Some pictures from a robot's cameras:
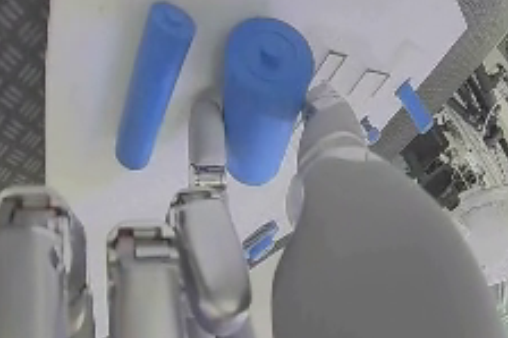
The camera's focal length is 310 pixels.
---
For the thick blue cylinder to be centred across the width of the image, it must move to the right.
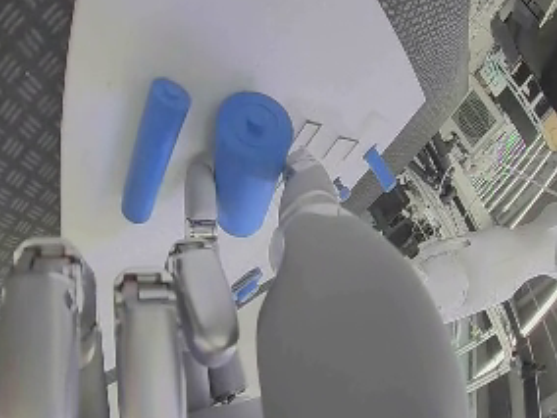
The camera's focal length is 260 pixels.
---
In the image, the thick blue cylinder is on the left.
